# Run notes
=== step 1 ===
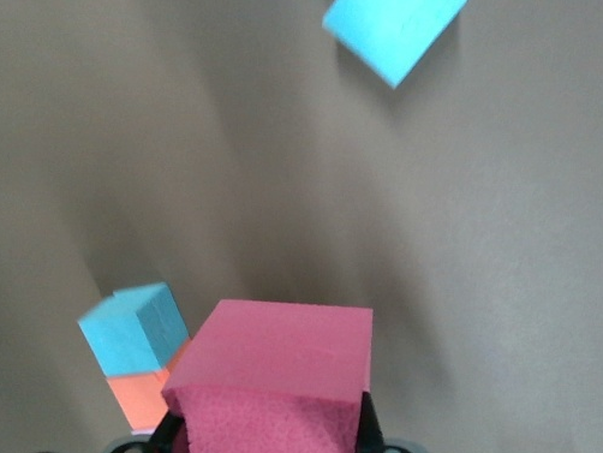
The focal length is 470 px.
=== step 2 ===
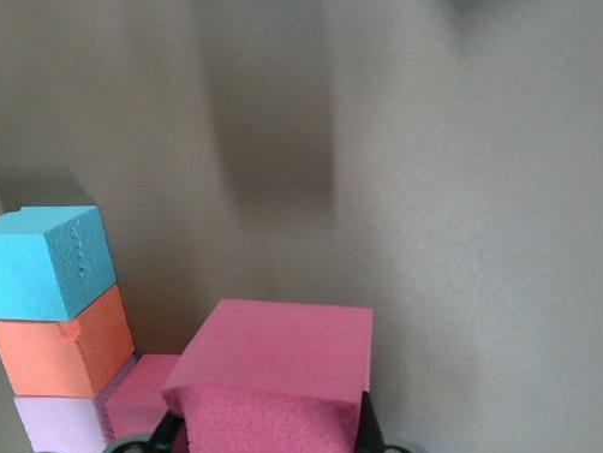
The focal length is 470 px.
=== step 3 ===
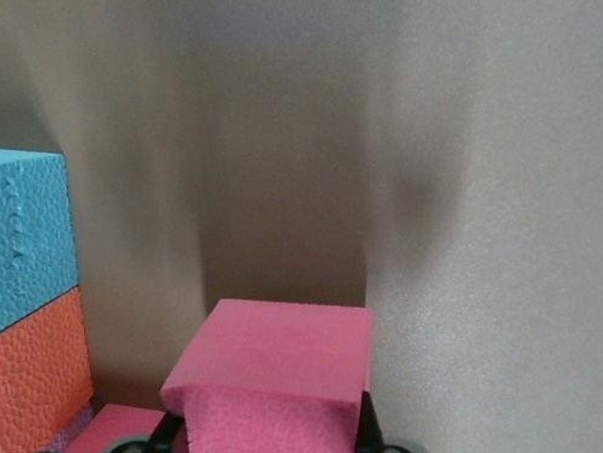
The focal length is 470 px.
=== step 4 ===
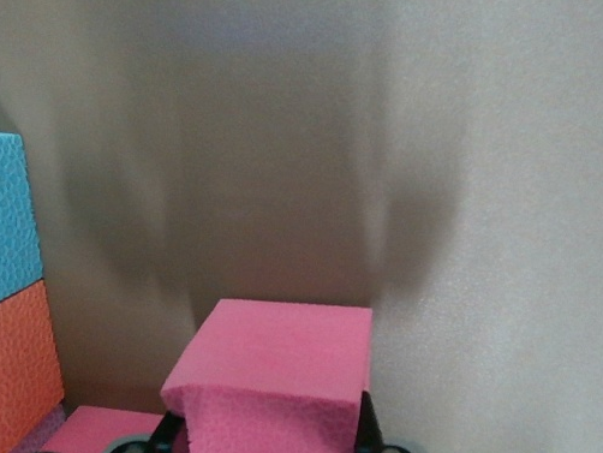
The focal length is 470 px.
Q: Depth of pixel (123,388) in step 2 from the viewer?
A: 0.324 m from the camera.
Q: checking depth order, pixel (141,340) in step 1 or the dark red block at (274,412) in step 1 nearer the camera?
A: Going with the dark red block at (274,412) in step 1.
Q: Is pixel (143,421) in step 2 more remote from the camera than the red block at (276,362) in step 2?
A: yes
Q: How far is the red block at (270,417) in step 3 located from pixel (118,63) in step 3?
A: Just about 0.142 m.
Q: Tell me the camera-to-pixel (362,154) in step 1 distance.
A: Depth: 0.362 m.
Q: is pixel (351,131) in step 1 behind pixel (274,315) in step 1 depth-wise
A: yes
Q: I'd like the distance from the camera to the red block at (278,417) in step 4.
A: It's about 0.124 m away.
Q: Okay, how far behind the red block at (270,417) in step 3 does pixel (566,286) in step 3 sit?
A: That's about 0.048 m.
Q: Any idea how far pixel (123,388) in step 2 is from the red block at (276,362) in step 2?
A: It comes to 0.234 m.
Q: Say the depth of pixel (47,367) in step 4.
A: Close to 0.196 m.
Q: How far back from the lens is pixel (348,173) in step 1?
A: It's roughly 0.369 m from the lens.
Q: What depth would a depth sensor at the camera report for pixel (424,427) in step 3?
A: The camera is 0.198 m from pixel (424,427) in step 3.
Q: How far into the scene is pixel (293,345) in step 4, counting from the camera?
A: Somewhere near 0.146 m.
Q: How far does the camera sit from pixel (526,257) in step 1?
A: Approximately 0.362 m.
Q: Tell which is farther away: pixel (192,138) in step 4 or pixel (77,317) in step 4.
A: Pixel (77,317) in step 4 is more distant.
